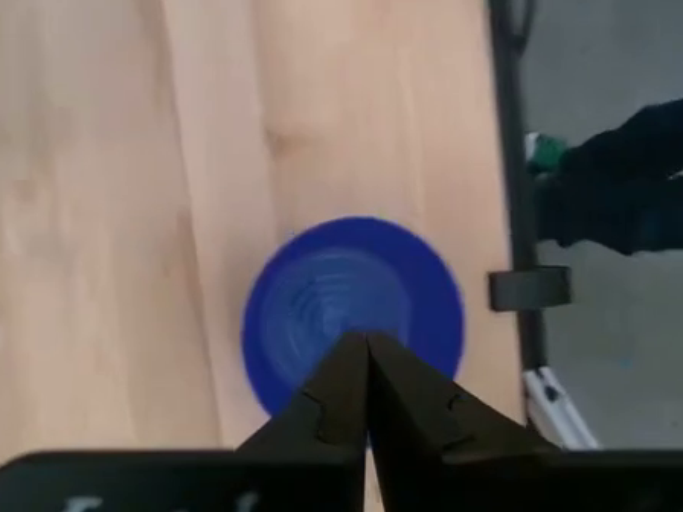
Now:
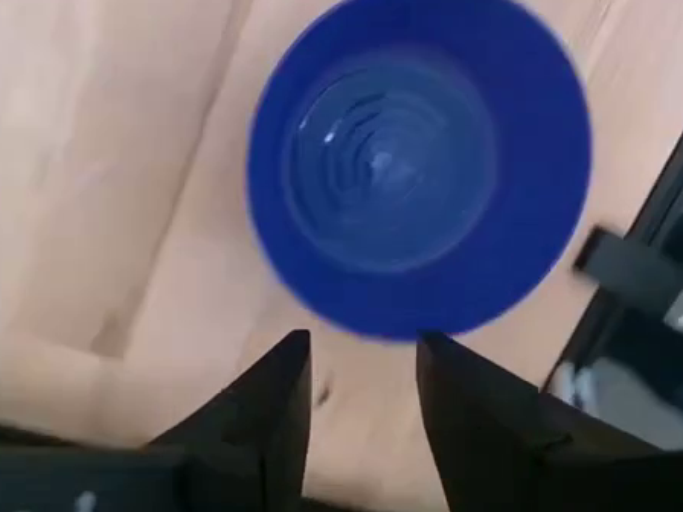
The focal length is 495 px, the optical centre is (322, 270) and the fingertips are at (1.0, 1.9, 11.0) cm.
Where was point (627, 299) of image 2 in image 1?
[542, 309]
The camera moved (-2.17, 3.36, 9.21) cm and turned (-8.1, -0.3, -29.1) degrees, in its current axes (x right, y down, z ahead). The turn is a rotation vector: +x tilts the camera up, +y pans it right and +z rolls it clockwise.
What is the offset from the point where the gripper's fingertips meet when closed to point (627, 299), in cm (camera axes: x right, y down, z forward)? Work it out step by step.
Same point in image 1: (542, 309)
Lens distortion: small
Without the rotation = (542, 309) rotated by (8.1, 0.3, 29.1) degrees = (512, 343)
Parallax in x = 512 − 627 = -115 px
Pixels from centre = 512 − 322 = 190 px
Depth = (focal length × move right − pixels from centre × move ahead) / parallax = (495 × (-2.17) − 190 × 9.21) / (-115) = (-1074.15 − 1749.9) / (-115) = -2824.05 / (-115) = 24.6 cm
Right of the camera = (x − centre x) × depth / focal length = (627 − 322) × 24.6 / 495 = 15.2 cm
Down from the camera = (y − centre y) × depth / focal length = (299 − 270) × 24.6 / 495 = 1.4 cm
From the fingertips = (right, down, depth) − fingertips = (15.2, 1.4, 24.6) − (1.0, 1.9, 11.0) = (14.2, -0.5, 13.6) cm
Between the fingers? no
